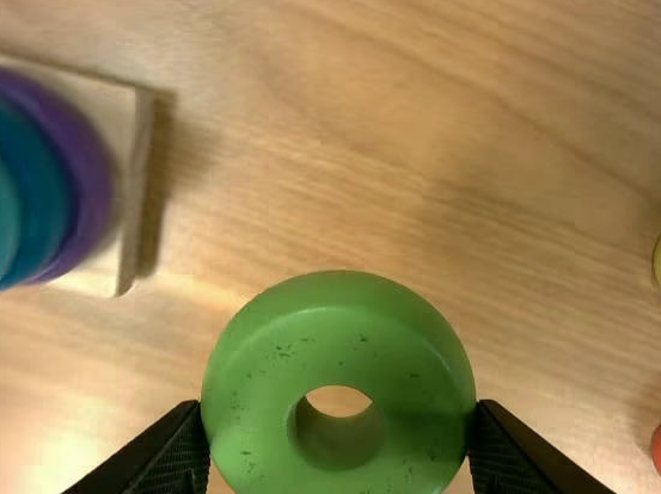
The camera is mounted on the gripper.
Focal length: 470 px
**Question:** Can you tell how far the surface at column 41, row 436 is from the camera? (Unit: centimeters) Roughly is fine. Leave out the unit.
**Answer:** 24

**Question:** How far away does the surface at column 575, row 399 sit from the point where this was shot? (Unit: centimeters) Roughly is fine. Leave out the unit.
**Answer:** 22

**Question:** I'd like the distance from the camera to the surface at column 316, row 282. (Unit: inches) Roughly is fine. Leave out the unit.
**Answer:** 3

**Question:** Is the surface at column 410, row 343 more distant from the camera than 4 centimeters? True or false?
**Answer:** True.

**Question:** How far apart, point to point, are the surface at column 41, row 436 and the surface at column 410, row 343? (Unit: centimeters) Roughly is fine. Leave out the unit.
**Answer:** 24

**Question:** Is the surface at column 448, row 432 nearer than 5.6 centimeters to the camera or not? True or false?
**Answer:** False.

